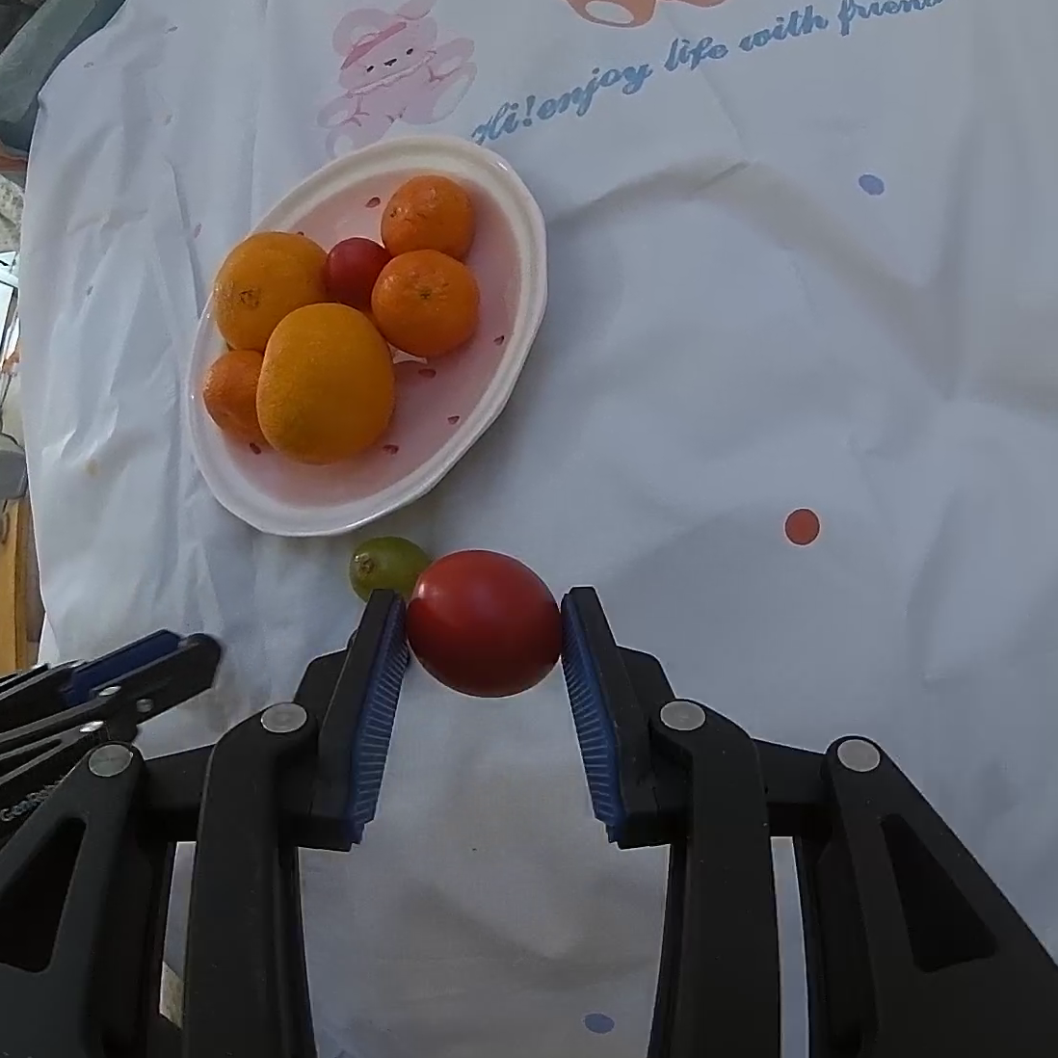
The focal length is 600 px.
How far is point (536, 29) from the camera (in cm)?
26.3
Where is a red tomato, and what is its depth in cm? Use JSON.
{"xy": [484, 622], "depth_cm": 11.3}
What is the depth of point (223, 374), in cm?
25.0
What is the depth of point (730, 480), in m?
0.17
